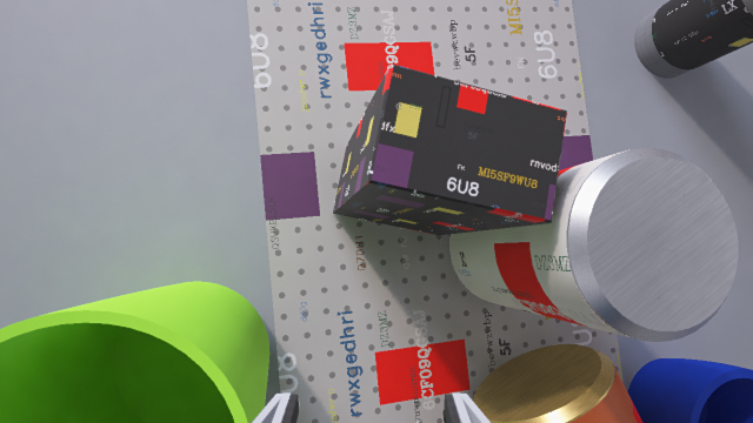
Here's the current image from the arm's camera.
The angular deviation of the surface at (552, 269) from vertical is 0°.
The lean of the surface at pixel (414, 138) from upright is 90°.
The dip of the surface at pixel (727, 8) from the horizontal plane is 90°.
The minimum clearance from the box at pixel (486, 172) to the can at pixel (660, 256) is 0.006 m.
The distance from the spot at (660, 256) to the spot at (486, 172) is 0.065 m.
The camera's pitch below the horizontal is 78°.
